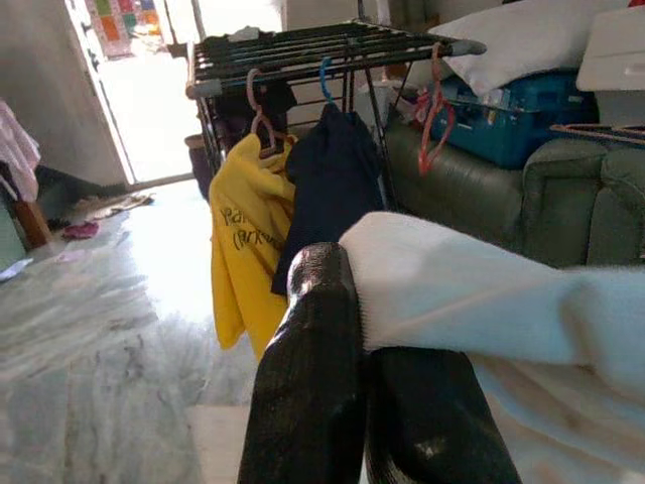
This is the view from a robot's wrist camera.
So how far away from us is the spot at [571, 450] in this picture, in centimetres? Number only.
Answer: 8.4
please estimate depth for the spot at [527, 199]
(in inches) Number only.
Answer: 43.3
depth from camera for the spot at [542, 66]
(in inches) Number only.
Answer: 40.6
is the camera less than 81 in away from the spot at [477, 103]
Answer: yes
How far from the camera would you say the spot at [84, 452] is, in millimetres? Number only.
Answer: 947
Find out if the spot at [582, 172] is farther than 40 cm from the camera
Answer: yes
